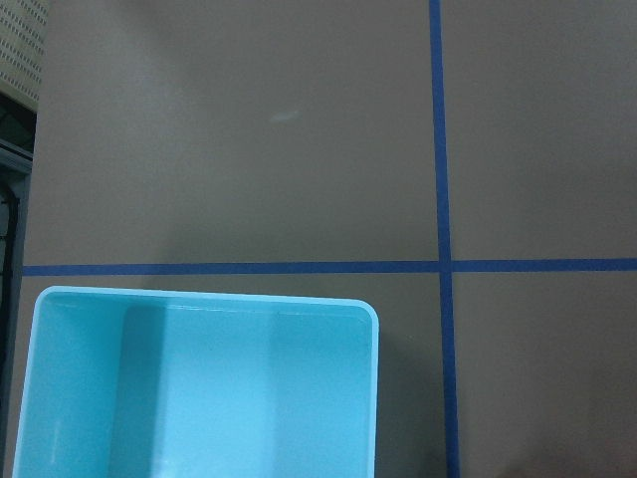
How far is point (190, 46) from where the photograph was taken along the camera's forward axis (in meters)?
0.460

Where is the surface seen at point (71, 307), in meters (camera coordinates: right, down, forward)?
(-0.192, 0.051, 0.358)

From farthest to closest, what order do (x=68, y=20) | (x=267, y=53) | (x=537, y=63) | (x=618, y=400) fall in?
1. (x=68, y=20)
2. (x=267, y=53)
3. (x=537, y=63)
4. (x=618, y=400)

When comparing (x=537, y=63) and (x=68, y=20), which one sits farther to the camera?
(x=68, y=20)

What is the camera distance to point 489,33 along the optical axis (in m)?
0.422

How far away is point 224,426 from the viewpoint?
0.399m

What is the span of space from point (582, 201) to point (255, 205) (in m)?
0.284

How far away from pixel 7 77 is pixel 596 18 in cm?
115.6

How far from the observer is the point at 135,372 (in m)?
0.417

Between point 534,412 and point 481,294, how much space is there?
10.2cm

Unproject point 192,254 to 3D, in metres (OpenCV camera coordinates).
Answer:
(-0.117, 0.013, 0.429)

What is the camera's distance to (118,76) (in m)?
0.466

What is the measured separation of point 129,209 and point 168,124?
0.297 ft

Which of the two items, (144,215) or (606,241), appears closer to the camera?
(606,241)

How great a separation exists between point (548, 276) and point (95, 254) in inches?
16.14

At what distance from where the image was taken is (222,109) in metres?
0.446

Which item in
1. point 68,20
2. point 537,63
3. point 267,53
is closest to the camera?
point 537,63

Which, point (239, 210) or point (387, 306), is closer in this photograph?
point (387, 306)

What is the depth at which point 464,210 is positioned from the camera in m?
0.402

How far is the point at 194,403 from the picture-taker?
0.405m

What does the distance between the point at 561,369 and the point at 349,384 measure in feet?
0.565

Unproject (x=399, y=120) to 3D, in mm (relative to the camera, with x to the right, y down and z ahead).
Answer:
(74, -109, 421)

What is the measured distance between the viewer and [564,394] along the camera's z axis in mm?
370
